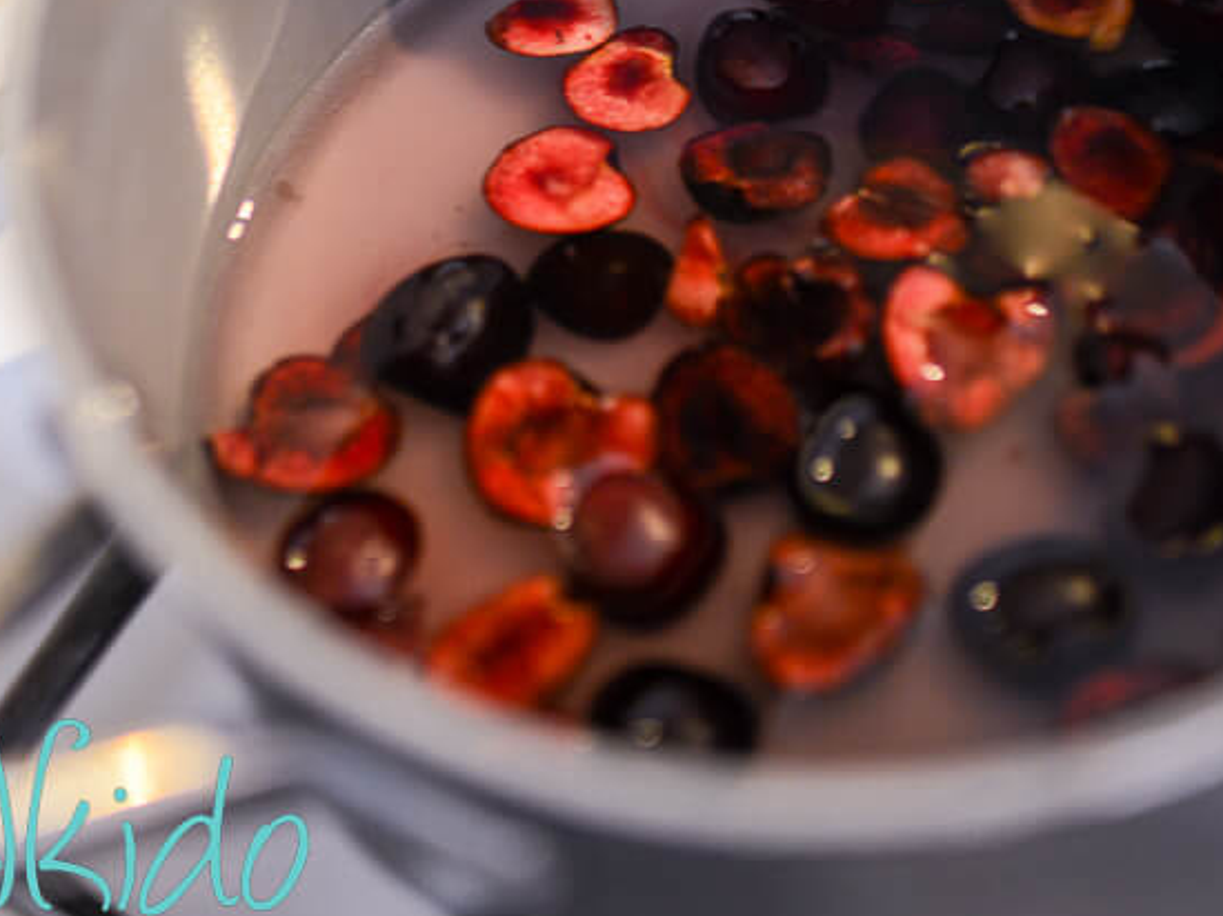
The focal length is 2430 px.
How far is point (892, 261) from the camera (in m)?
0.332
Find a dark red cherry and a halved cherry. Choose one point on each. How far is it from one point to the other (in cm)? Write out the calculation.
Dark red cherry: pixel (1041, 610), depth: about 29.1 cm
Halved cherry: pixel (550, 439), depth: about 31.7 cm
Difference across the image: about 6.1 cm
Depth difference = 31.7 - 29.1 = 2.6 cm
Distance = sqrt(difference across the image^2 + depth difference^2) = sqrt(6.1^2 + 2.6^2) = 6.6 cm
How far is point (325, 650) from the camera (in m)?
0.225
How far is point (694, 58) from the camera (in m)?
0.359
